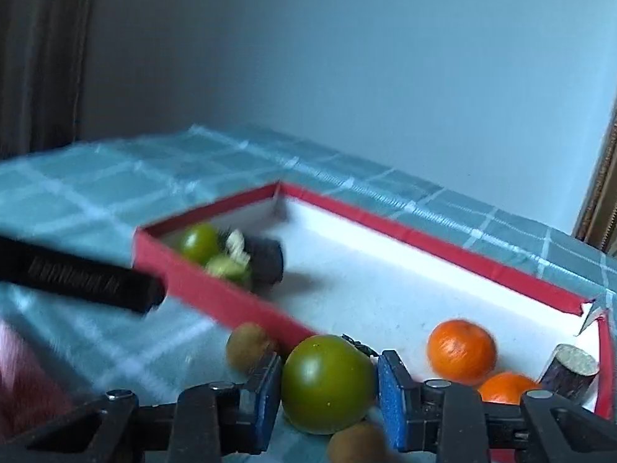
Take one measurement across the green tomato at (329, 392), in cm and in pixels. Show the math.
Actual size ≈ 2.9 cm
Opposite edges: (329, 335), (329, 434)
Size in the image = 434 - 335 = 99 px
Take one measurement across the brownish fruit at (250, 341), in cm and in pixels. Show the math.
Actual size ≈ 2.6 cm
Opposite edges: (227, 362), (264, 330)
Size in the image = √((264 - 227)² + (362 - 330)²) = 49 px
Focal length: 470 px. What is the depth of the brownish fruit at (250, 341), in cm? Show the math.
Depth = focal length · actual size / size in the image = 470 · 2.6 / 49 = 24.9 cm
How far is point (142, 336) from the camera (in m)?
0.250
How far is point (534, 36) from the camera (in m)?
0.770
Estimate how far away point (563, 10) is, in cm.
73.3
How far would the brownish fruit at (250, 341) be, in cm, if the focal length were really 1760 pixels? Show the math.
Depth = focal length · actual size / size in the image = 1760 · 2.6 / 49 = 93.4 cm
